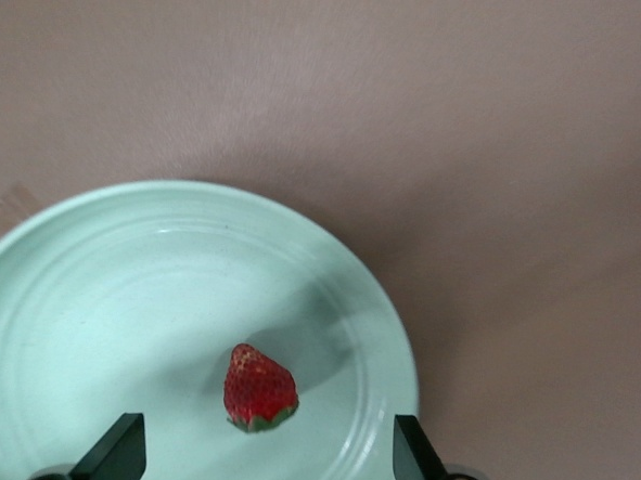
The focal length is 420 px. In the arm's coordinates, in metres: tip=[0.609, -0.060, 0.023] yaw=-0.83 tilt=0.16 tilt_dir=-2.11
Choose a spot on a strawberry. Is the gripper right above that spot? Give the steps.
Strawberry: at (261, 398)
Spot straight below the gripper: (271, 420)
Gap right in the picture: about -0.003 m
Gap up in the picture: about 0.008 m
Picture right, in the arm's axes = (cos(yaw), sin(yaw)) = (cos(-0.83), sin(-0.83)) = (0.675, -0.738)
Picture up, in the arm's axes = (-sin(yaw), cos(yaw)) = (0.738, 0.675)
Move = gap right * picture right + gap up * picture up = -0.003 * (0.675, -0.738) + 0.008 * (0.738, 0.675) = (0.004, 0.008) m
New position = tip + move = (0.609, -0.060) + (0.004, 0.008) = (0.613, -0.052) m
Length of the move = sqrt(0.004^2 + 0.008^2) = 0.009 m
Lined up (within 0.02 m)? 0.009 < 0.02, so yes
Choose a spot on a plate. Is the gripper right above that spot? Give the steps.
Plate: at (112, 306)
Spot straight below the gripper: (271, 420)
Gap right in the picture: about -0.068 m
Gap up in the picture: about 0.040 m
Picture right, in the arm's axes = (cos(yaw), sin(yaw)) = (cos(-0.83), sin(-0.83)) = (0.675, -0.738)
Picture up, in the arm's axes = (-sin(yaw), cos(yaw)) = (0.738, 0.675)
Move = gap right * picture right + gap up * picture up = -0.068 * (0.675, -0.738) + 0.040 * (0.738, 0.675) = (-0.016, 0.077) m
New position = tip + move = (0.609, -0.060) + (-0.016, 0.077) = (0.593, 0.017) m
Length of the move = sqrt((-0.016)^2 + 0.077^2) = 0.079 m
Lined up (within 0.02 m)? 0.079 >= 0.02, so no
